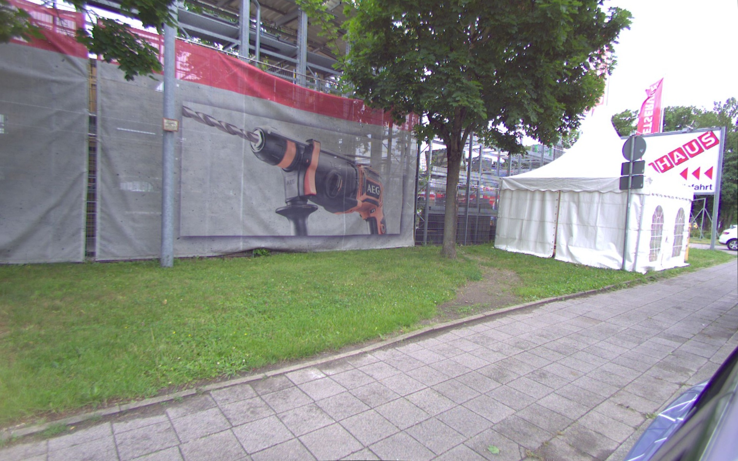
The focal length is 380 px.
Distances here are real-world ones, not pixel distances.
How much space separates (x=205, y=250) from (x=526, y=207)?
30.3ft

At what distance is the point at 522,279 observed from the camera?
7.53m

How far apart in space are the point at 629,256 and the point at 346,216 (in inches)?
283

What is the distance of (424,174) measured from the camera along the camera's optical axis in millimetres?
13887

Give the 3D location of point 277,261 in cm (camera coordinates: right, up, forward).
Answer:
(-174, -68, 766)

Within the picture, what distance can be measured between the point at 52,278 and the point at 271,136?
15.5ft

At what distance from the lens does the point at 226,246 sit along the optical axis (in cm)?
800

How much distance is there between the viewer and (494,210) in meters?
14.6

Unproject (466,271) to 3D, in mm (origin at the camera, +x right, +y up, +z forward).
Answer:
(2064, -874, 7658)

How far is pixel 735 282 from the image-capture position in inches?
359

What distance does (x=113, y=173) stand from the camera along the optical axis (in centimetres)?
672

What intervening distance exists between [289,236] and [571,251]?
775 centimetres

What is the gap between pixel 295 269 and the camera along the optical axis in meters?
6.83

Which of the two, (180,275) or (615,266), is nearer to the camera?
(180,275)

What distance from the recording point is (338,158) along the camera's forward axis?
9.63 meters

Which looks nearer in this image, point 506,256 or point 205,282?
point 205,282

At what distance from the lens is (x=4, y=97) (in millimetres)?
5802

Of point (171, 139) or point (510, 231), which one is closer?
point (171, 139)

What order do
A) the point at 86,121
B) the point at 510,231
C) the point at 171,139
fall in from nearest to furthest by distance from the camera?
the point at 86,121 < the point at 171,139 < the point at 510,231

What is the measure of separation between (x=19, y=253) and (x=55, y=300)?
8.20 feet

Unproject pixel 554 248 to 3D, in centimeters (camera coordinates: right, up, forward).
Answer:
(572, -64, 1143)

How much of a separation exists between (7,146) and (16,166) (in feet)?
0.98

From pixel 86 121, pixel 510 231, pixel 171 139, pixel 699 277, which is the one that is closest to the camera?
pixel 86 121
